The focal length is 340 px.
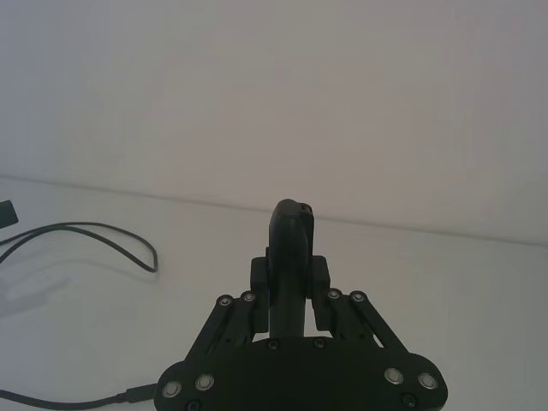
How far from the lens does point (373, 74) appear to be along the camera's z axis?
0.445 m

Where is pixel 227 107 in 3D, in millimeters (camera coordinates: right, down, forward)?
(-75, -153, 524)

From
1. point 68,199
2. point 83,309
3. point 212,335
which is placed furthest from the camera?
point 68,199

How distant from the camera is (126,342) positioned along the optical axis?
11.58 inches

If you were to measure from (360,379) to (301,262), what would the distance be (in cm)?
6.4

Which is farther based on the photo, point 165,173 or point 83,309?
point 165,173

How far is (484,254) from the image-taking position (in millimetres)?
420

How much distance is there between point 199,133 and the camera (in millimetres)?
556

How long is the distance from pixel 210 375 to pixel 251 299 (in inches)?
1.98

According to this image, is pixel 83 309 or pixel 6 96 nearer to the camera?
pixel 83 309

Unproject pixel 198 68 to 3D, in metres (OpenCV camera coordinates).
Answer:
(-0.117, -0.208, 0.506)

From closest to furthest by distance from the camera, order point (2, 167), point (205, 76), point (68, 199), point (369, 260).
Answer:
point (369, 260) < point (205, 76) < point (68, 199) < point (2, 167)

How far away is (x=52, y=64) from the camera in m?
0.579

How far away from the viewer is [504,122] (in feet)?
1.384

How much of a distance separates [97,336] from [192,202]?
33.9 centimetres

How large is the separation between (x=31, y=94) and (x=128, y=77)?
0.226 m

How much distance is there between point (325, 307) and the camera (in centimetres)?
15.0

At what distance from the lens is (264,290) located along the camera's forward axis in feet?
0.511

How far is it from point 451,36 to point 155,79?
424 millimetres

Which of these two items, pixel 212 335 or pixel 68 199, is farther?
pixel 68 199

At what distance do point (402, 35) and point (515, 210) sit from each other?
0.286 m

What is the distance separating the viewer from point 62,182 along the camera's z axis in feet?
2.257

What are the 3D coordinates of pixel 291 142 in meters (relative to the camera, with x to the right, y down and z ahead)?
(0.025, -0.098, 0.522)
